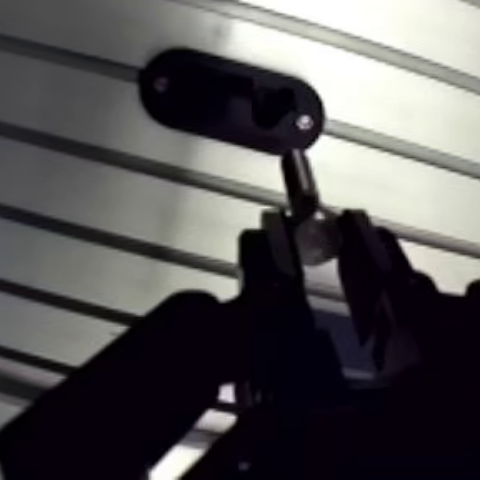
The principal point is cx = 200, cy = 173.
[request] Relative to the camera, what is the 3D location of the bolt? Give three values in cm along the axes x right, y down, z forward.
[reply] (3.0, 0.7, 19.2)
